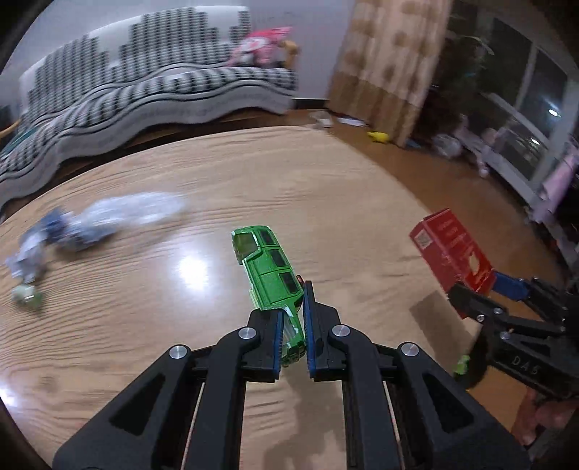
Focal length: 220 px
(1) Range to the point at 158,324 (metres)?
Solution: Maybe 0.159 metres.
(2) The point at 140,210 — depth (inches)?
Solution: 8.7 inches.
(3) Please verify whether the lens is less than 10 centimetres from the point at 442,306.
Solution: no
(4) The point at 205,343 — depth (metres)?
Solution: Somewhere near 0.159 metres.
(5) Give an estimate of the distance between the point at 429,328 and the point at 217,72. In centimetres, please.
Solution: roughly 105.6 centimetres
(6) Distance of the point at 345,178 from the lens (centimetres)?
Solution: Estimated at 34.1 centimetres.
